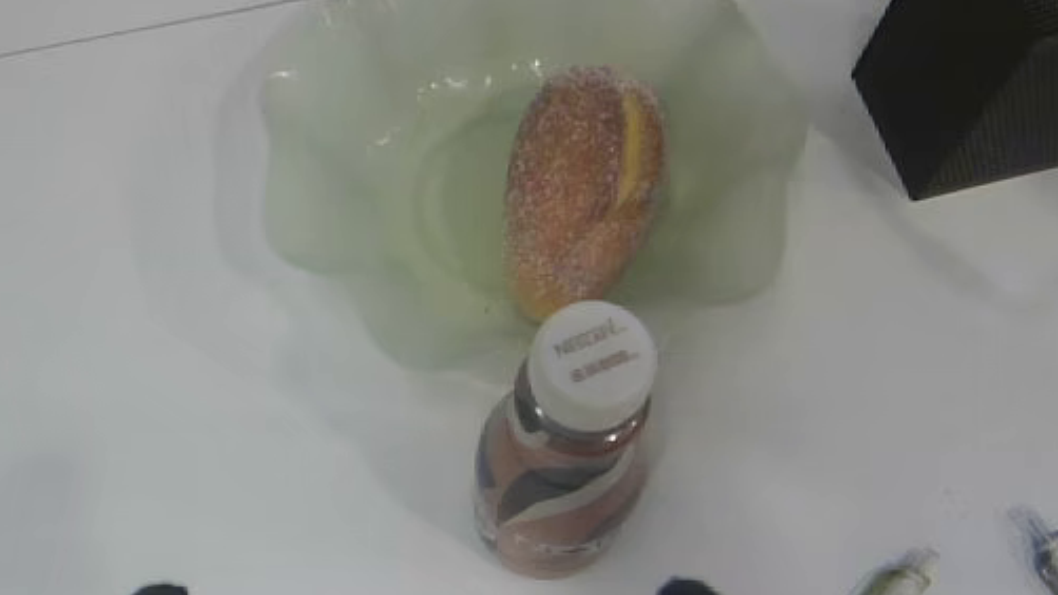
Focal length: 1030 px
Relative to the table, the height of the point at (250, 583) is 0.0cm.
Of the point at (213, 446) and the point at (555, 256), the point at (213, 446) is lower.
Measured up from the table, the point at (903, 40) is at 4.5cm.
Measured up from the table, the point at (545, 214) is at 5.6cm.
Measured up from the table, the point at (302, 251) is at 4.9cm.
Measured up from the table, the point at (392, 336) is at 4.8cm.
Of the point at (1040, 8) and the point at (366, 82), the point at (1040, 8) is higher.
